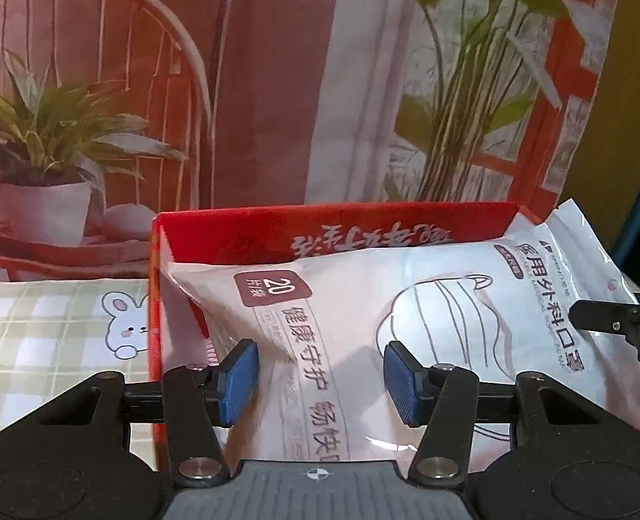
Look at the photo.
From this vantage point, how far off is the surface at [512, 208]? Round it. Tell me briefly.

Approximately 33 cm.

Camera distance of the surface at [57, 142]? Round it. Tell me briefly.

37 cm, roughly.

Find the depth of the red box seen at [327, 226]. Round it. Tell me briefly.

Looks like 28 cm.

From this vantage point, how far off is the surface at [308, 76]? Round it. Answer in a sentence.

I'd estimate 39 cm.

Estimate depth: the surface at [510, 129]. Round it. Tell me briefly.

Roughly 46 cm from the viewpoint.

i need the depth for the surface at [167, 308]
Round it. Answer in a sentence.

I'd say 19 cm.

